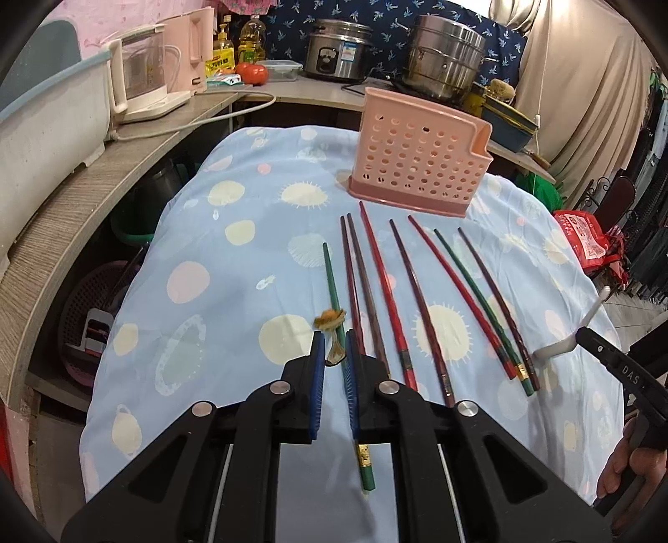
Give the depth of the gold flower-bowl metal spoon at (330, 328) relative to the camera. Reply in plain English.
Looks like 212 mm.
Estimate the distance between the camera and pixel (197, 162). Reply in plain English.
Close to 637 mm.
Camera distance of pixel (411, 114)? Reply in plain English.
Approximately 245 mm.
What is the direct line distance between pixel (197, 162) and pixel (378, 485)? Reply in plain English.
~819 mm
